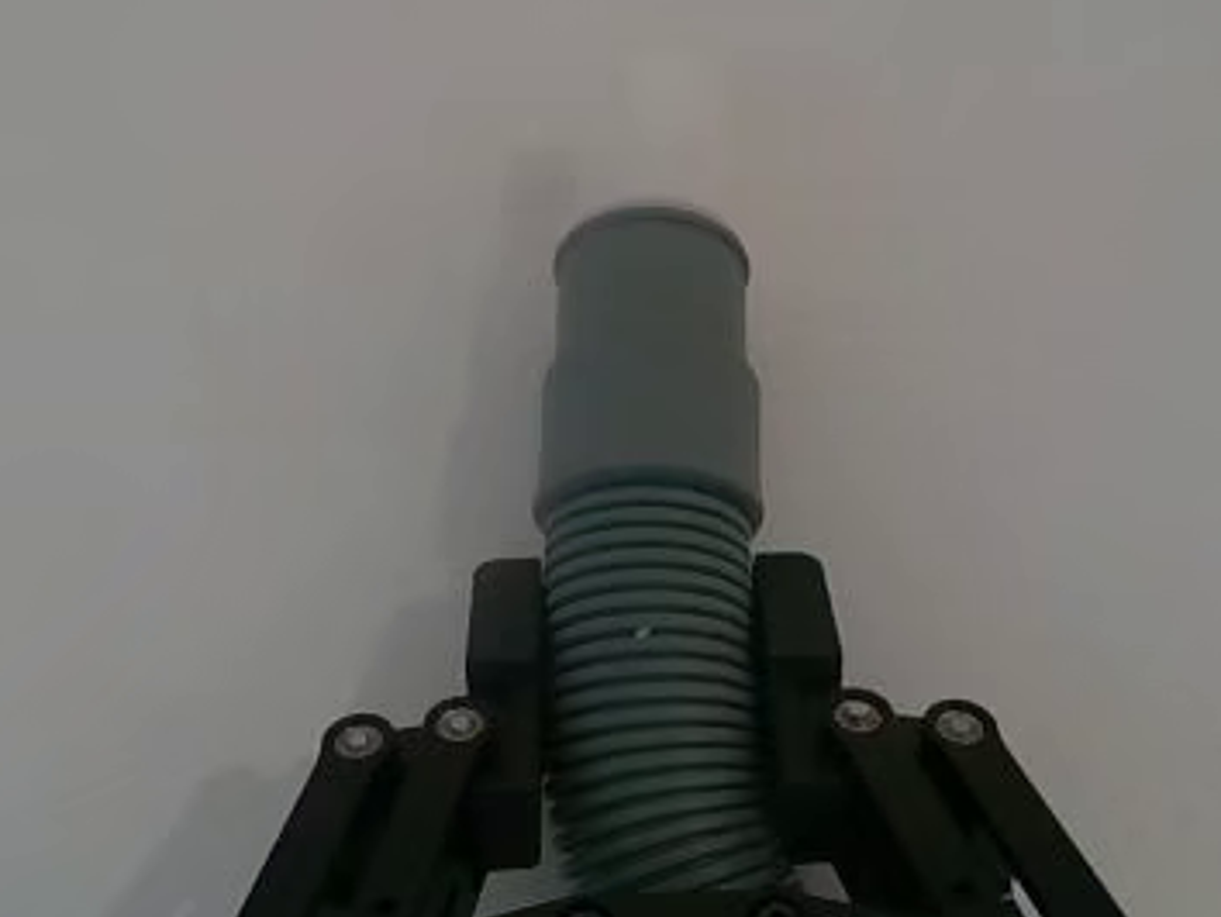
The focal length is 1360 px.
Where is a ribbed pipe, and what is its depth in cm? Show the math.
Position in the image: (653, 711)
Edges: (553, 698), (748, 679)
Size in the image = √((748 − 553)² + (698 − 679)²) = 196 px
Real size ≈ 2.3 cm
Distance = focal length × real size ÷ size in the image = 1360 × 2.3 ÷ 196 = 16.0 cm
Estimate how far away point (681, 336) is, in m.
0.17
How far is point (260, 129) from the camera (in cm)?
22.5
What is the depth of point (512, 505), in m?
0.19
